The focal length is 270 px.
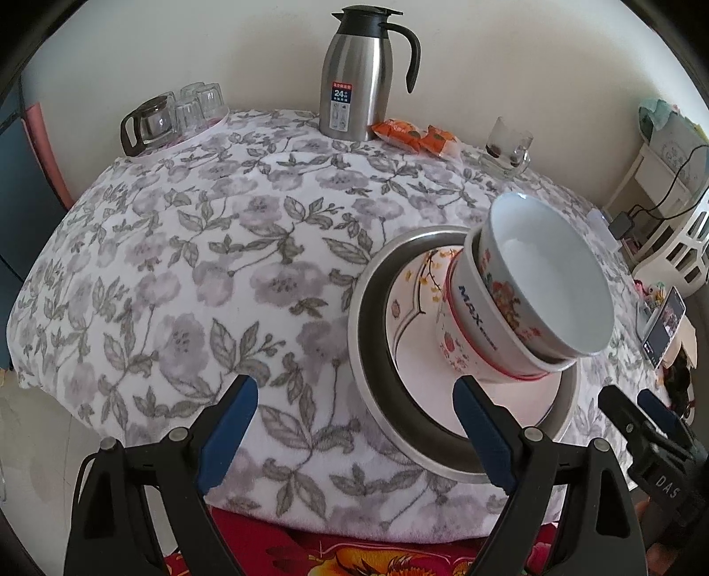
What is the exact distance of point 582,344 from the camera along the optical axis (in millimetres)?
121

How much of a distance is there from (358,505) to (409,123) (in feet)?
1.910

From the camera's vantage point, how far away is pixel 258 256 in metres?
0.291

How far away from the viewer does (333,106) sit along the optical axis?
0.387 m

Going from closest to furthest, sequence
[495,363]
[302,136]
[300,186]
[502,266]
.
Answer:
[502,266]
[495,363]
[300,186]
[302,136]

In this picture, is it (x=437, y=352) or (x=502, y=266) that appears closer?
(x=502, y=266)

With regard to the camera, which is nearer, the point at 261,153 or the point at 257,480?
the point at 257,480

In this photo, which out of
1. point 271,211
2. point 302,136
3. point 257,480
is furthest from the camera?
point 302,136

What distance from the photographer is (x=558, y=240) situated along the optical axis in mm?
156

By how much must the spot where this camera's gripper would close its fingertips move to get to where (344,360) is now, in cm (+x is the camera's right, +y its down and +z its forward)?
(-0.8, 1.6, 11.3)

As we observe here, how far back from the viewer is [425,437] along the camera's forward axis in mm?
161

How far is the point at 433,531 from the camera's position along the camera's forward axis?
0.167 meters

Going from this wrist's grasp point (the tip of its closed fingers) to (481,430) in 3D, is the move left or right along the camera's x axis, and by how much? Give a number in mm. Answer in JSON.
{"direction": "right", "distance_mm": 45}

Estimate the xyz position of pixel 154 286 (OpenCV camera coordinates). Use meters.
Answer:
(-0.233, -0.022, 0.257)

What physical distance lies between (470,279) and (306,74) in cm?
61.7

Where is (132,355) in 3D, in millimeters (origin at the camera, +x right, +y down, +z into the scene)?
(-234, 54, 215)

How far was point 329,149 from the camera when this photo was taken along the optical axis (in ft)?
1.373

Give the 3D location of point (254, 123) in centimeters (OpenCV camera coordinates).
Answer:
(-21.4, -39.3, 46.6)

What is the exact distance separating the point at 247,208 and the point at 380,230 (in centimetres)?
17.8

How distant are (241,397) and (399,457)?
0.167 meters

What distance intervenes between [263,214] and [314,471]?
29.7 cm

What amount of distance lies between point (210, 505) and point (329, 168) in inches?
17.82

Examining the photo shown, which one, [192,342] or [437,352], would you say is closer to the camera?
[437,352]

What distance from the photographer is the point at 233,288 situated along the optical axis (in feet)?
0.879

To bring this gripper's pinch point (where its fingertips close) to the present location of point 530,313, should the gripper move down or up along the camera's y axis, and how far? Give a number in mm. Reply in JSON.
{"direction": "up", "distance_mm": 31}

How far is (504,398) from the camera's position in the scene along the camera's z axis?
182mm

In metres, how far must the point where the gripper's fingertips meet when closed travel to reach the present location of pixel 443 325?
0.087
